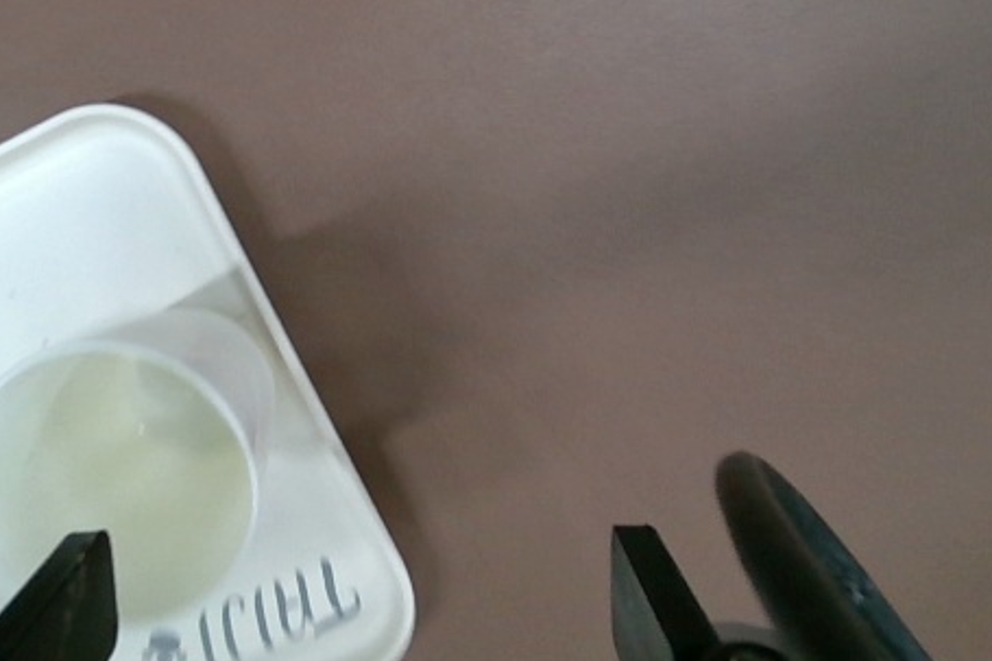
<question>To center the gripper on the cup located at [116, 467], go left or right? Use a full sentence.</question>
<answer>To bring the tool in line with the cup located at [116, 467], nudge it left.</answer>
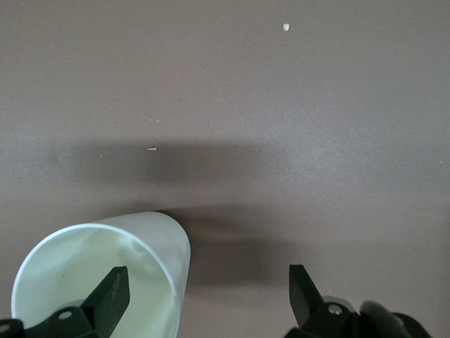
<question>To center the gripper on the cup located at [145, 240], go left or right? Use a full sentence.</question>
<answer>To bring the tool in line with the cup located at [145, 240], nudge it left.</answer>
